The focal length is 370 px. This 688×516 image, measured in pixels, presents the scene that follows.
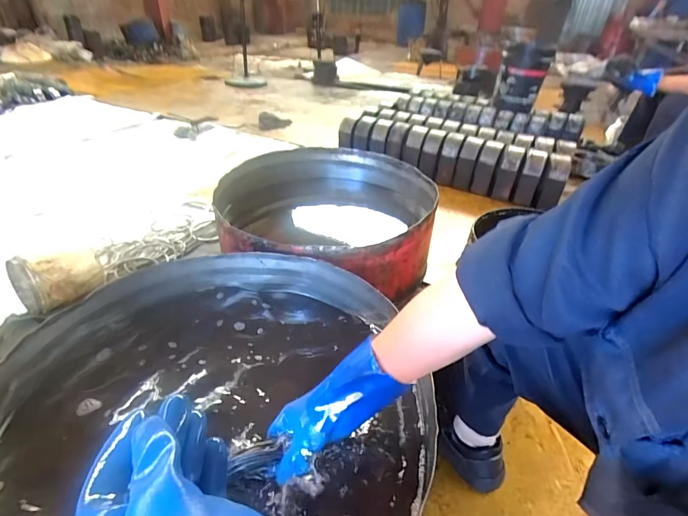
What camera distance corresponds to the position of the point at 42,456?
1.543 feet

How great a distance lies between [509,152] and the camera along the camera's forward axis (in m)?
1.587

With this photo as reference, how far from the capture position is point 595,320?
0.283 metres

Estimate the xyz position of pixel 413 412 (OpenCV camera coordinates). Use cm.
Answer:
(9.9, 22.0, 52.8)

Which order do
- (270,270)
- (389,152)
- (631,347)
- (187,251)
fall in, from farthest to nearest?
(389,152) → (187,251) → (270,270) → (631,347)

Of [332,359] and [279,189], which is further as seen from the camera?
[279,189]

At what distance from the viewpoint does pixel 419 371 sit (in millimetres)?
410

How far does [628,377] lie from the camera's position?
258 mm

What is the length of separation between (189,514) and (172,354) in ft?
1.504

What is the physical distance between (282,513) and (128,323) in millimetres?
414

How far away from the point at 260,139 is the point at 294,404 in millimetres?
2314

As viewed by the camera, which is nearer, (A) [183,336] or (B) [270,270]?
(A) [183,336]

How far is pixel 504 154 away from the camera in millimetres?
1594

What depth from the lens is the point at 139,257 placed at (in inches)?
50.20

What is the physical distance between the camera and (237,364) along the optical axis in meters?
0.591

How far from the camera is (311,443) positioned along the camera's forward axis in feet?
1.414

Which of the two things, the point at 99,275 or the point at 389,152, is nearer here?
the point at 99,275

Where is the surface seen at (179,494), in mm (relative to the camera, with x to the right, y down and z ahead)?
(-93, 133, 208)

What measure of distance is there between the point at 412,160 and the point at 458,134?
0.260 metres

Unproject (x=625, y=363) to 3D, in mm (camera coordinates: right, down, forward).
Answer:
(202, 76, 265)

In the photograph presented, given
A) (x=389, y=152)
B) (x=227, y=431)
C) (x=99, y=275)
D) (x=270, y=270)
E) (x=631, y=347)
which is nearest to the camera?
(x=631, y=347)

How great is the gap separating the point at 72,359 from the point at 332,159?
83.7 centimetres

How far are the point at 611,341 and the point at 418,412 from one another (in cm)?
31.6
